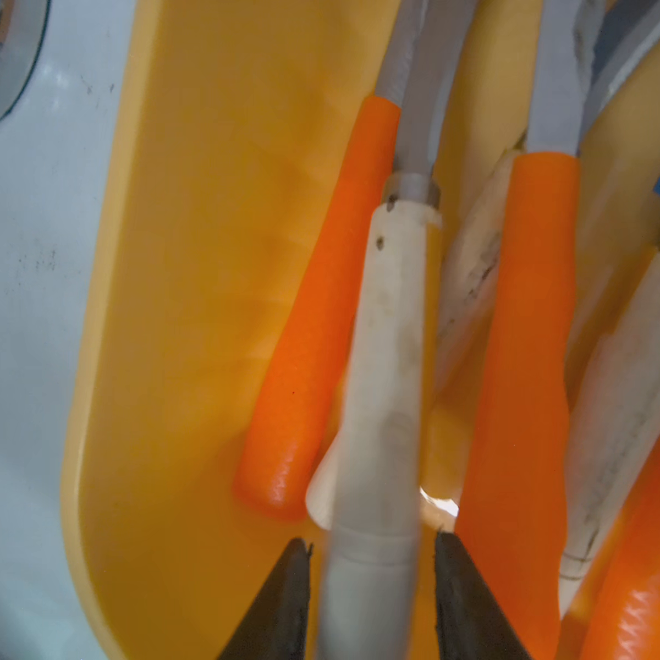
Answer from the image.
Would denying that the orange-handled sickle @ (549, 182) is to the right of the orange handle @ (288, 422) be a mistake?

yes

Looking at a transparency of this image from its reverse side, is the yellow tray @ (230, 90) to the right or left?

right

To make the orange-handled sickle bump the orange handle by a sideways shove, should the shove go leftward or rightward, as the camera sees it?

leftward

